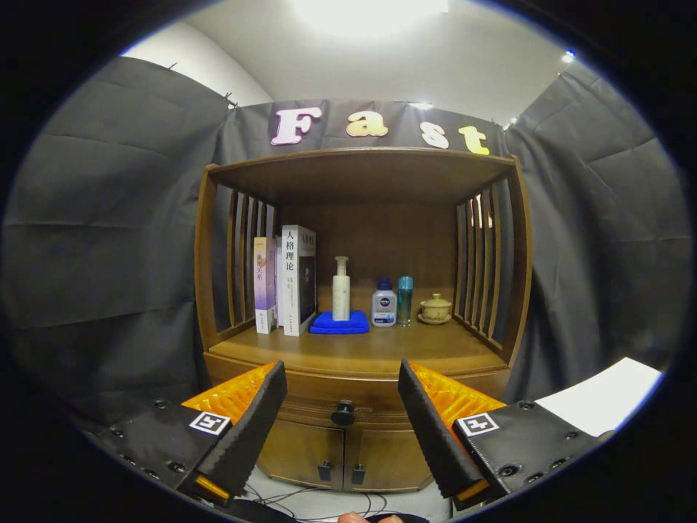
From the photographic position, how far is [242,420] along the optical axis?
6.4cm

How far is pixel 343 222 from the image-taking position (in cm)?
67.8

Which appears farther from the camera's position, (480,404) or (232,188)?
(232,188)

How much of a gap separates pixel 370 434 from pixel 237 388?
334 mm

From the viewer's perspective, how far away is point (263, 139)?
1078mm

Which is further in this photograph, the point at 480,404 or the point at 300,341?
the point at 300,341

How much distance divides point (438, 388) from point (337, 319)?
1.584ft

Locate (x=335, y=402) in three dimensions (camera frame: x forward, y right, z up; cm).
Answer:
(31.1, -2.0, -25.3)

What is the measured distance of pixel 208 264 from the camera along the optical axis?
0.39 meters

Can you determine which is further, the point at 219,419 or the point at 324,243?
the point at 324,243

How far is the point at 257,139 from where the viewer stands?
3.506 ft

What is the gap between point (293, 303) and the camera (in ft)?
1.61

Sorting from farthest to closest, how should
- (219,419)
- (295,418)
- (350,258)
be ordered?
1. (350,258)
2. (295,418)
3. (219,419)

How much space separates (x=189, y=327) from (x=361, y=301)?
2.461ft

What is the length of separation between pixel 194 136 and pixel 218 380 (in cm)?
127.1

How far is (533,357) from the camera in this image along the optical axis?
28.01 inches

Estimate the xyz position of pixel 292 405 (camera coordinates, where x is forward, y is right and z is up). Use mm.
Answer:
(323, -96, -278)

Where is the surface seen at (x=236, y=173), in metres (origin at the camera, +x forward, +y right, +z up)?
(0.401, -0.219, 0.199)

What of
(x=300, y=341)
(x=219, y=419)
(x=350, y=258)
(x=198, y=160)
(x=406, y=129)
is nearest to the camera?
(x=219, y=419)

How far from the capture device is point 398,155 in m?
0.34

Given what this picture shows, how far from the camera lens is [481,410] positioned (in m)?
0.07

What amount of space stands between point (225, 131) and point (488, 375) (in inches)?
62.16

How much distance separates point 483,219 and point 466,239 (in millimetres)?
115
